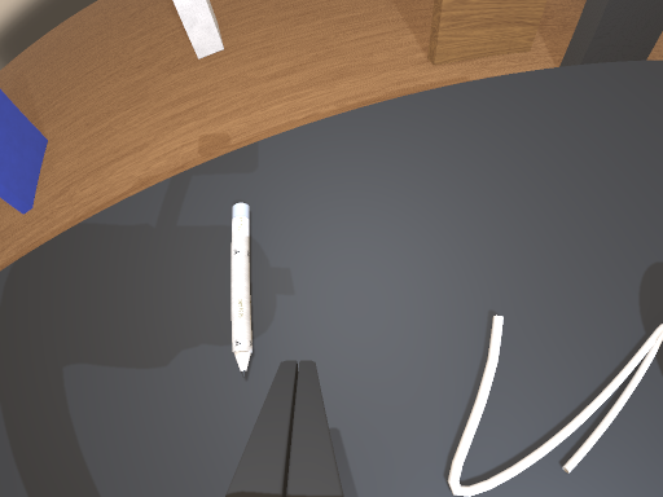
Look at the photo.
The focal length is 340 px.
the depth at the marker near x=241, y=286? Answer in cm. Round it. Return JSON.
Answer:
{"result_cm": 20}
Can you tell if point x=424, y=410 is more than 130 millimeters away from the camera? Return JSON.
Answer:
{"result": true}
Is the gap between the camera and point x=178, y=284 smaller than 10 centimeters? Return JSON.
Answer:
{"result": false}
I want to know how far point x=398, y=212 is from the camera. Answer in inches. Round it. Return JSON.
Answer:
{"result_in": 9}
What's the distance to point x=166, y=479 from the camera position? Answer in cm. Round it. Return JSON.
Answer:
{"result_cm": 16}
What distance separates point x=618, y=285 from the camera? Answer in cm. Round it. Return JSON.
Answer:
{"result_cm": 18}
